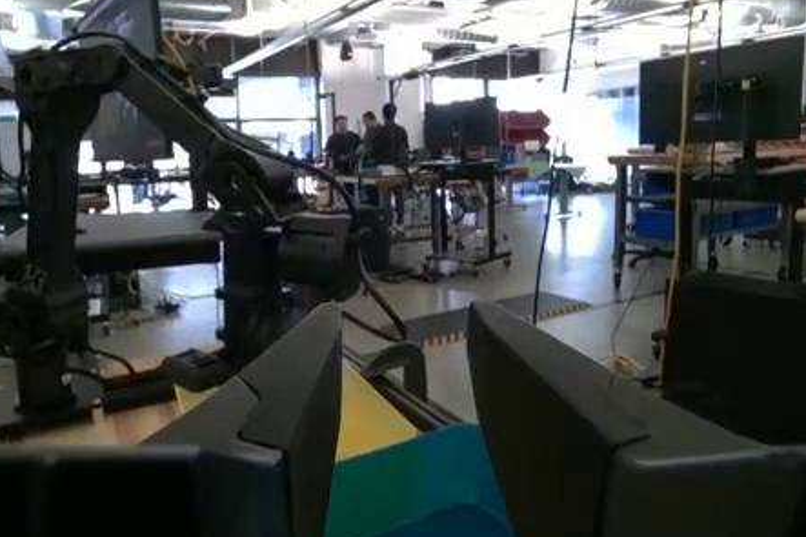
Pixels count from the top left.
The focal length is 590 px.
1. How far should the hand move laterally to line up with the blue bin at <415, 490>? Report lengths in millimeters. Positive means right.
38
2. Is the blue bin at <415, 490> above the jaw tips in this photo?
no
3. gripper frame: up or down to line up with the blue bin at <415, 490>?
down
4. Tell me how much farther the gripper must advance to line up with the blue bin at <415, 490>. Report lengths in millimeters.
280
